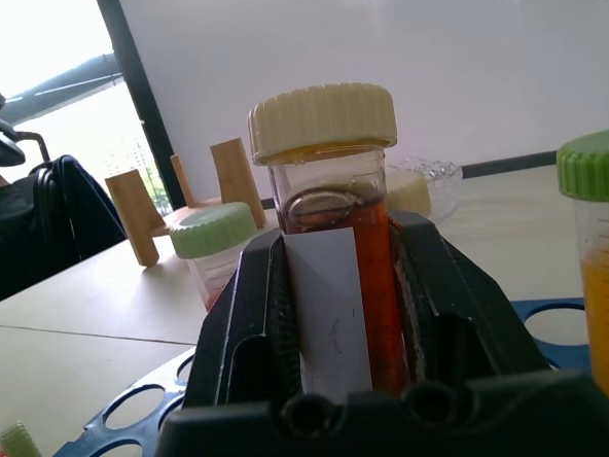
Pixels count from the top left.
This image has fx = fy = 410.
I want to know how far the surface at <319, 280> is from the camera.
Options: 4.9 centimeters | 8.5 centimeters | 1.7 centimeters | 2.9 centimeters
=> 8.5 centimeters
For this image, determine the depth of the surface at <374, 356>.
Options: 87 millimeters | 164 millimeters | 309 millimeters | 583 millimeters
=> 87 millimeters
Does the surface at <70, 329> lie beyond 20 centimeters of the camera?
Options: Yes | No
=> Yes
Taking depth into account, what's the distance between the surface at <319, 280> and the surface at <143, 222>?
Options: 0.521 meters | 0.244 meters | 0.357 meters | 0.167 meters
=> 0.521 meters
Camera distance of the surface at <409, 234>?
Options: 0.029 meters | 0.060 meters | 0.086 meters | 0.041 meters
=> 0.086 meters
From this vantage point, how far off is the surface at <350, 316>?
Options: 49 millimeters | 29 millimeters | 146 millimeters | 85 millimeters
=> 85 millimeters
